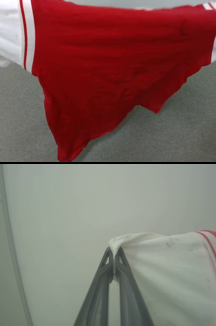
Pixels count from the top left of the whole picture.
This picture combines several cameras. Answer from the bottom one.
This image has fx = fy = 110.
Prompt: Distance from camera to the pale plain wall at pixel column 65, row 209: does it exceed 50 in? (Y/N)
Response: N

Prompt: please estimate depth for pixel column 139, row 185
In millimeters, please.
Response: 651 mm

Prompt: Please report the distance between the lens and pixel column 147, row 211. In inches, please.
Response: 25.1 in

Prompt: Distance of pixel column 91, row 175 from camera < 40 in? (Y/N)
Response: Y

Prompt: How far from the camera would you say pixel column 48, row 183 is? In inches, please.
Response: 22.6 in

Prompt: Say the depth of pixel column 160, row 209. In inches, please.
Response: 24.8 in

